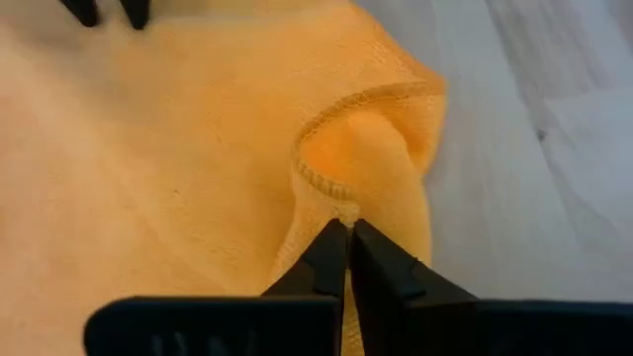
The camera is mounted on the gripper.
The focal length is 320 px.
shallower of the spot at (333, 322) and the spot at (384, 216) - the spot at (333, 322)
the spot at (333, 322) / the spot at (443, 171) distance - 100 mm
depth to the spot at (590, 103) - 122 mm
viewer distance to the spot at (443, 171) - 122 mm
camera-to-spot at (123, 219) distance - 136 mm
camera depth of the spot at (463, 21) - 141 mm
